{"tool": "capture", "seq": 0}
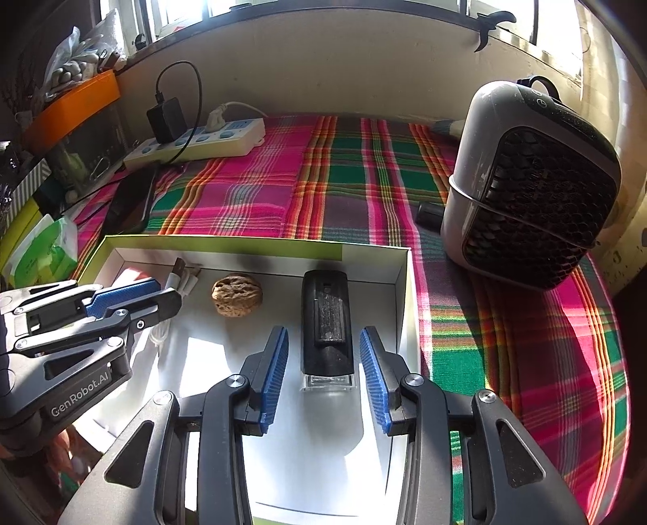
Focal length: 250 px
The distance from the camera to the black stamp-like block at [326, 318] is 12.4 centimeters.
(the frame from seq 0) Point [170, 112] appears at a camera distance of 26.3 centimeters.
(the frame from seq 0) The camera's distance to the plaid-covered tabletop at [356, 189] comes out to 22.5 centimeters.
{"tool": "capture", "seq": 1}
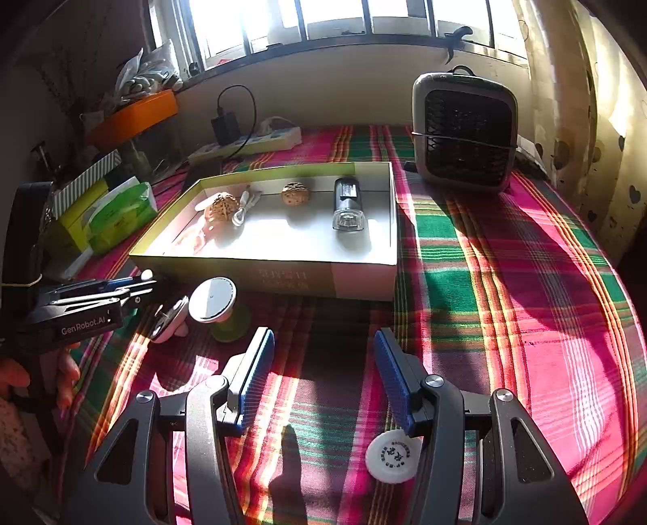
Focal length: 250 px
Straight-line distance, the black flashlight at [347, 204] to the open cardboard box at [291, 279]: 8.9 centimeters.
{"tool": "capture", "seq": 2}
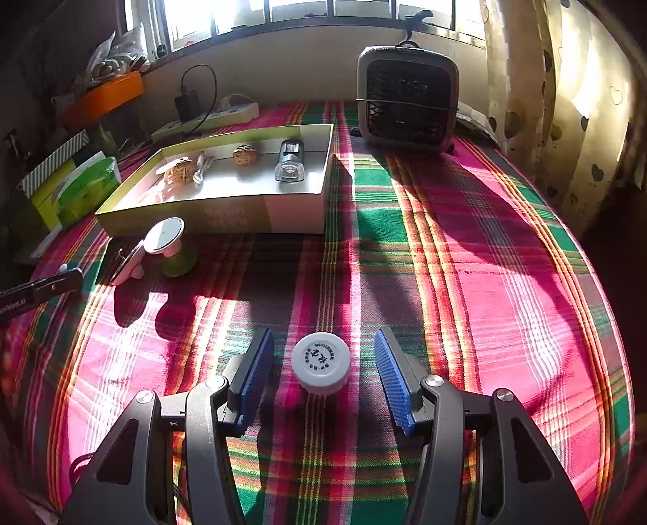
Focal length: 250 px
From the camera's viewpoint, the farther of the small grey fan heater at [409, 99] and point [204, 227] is the small grey fan heater at [409, 99].
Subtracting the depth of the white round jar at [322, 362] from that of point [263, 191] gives 11.9 centimeters.
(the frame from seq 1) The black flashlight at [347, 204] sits 20.9 centimeters from the camera.
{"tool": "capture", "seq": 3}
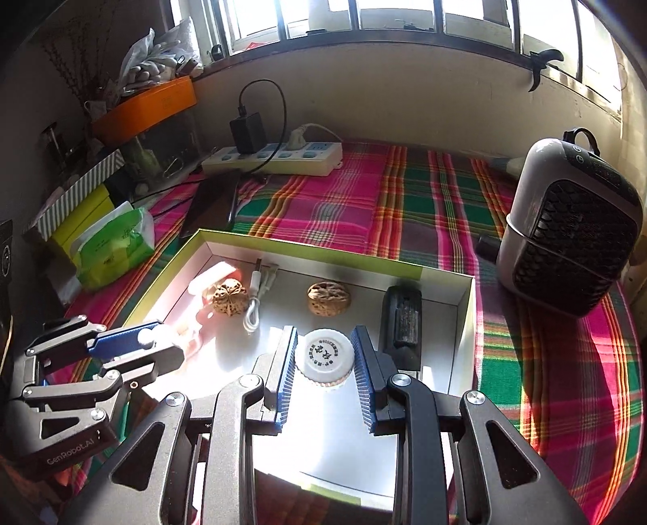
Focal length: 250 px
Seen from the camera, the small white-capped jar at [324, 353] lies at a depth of 10.7 centimeters.
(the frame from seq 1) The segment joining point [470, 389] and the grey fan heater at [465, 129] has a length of 23.2 centimeters.
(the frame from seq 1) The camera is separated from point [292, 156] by 38.4 centimeters.
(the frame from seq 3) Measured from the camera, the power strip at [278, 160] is 34.0 centimeters away.
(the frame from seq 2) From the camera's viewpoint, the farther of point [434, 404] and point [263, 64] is point [263, 64].
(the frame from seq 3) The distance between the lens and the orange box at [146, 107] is 30.2 centimeters.
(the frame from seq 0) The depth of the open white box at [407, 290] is 12.5 centimeters.
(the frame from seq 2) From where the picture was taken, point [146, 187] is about 25.3 centimeters away.
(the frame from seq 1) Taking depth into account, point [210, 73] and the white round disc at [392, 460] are 74.7 centimeters apart.
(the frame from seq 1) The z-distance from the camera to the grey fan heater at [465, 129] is 19.0 centimeters.
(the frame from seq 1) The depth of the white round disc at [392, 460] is 8.1 centimeters.
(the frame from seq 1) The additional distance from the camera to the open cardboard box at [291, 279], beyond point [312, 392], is 3.5 centimeters.
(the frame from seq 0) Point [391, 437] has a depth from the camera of 10.4 centimeters.
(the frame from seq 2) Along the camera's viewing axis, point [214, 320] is 14.0 centimeters out.
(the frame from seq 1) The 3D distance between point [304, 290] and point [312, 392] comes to 6.9 centimeters.
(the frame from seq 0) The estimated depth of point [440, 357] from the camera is 12.9 centimeters.
